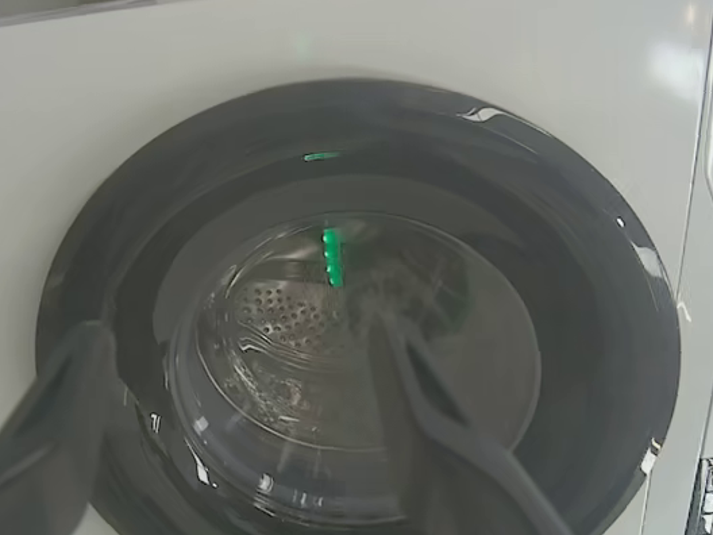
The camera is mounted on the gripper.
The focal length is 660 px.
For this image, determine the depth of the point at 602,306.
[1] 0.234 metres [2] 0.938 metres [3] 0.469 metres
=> [3] 0.469 metres
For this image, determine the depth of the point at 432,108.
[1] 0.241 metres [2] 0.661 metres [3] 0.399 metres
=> [3] 0.399 metres
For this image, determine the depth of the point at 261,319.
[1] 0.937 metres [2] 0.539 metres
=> [2] 0.539 metres
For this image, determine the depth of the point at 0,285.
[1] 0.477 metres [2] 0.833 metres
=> [1] 0.477 metres
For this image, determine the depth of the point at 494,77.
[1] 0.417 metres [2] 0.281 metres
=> [1] 0.417 metres
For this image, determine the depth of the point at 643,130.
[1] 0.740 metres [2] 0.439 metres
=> [2] 0.439 metres
